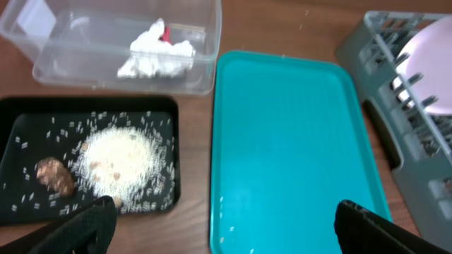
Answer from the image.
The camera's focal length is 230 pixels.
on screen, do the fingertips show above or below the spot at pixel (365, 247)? above
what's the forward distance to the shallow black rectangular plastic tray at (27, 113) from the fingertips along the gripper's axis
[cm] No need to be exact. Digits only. 27
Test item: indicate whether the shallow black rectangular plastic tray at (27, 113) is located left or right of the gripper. left
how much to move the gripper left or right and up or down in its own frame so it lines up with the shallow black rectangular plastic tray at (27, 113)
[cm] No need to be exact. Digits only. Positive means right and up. -32, -7
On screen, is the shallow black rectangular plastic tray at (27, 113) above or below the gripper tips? above
